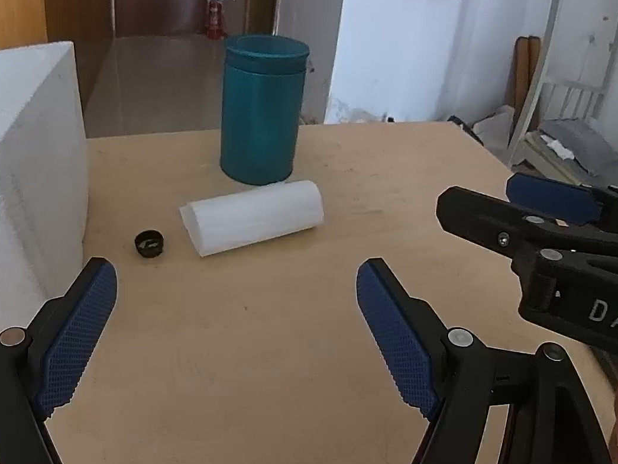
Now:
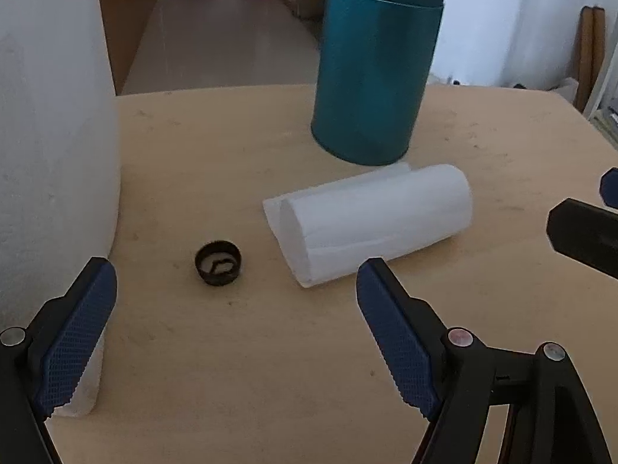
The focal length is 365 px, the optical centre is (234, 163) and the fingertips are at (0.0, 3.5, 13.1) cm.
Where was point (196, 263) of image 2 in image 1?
[135, 243]
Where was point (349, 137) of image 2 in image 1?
[244, 167]
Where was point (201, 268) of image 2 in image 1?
[139, 246]
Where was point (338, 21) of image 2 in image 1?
[231, 89]
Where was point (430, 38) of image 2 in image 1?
[298, 96]
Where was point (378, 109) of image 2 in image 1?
[261, 147]
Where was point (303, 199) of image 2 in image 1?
[201, 205]
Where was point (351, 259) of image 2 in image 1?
[231, 240]
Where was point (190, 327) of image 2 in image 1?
[131, 280]
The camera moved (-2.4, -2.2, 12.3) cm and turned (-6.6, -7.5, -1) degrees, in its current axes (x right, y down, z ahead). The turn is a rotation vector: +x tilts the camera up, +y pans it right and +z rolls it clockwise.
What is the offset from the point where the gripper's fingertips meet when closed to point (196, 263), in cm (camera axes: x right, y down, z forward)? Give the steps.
Same point in image 1: (135, 243)
Lens distortion: small
Corrected for the turn = (135, 243) rotated by (6.6, 7.5, 1) degrees = (185, 197)
Shift in y = 197 - 263 = -66 px
Pixels from centre = 197 - 163 = 34 px
Depth = (focal length * move down - pixels from centre * move ahead) / shift = (365 * (-2.2) - 34 * 12.3) / (-66) = (-803 - 418.2) / (-66) = -1221.2 / (-66) = 18.5 cm
Right of the camera: about -2.0 cm
Down from the camera: about 5.2 cm
From the fingertips = (right, down, depth) - fingertips = (-2.0, 5.2, 18.5) - (0.0, 3.5, 13.1) = (-2.0, 1.7, 5.4) cm
Between the fingers? no
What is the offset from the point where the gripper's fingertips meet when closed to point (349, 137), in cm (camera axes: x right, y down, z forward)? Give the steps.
Same point in image 1: (244, 167)
Lens distortion: too large to triangulate
Estimated depth: about 25.7 cm
Right of the camera: about 8.3 cm
Down from the camera: about -1.9 cm
From the fingertips = (right, down, depth) - fingertips = (8.3, -1.9, 25.7) - (0.0, 3.5, 13.1) = (8.3, -5.4, 12.6) cm
Between the fingers? no
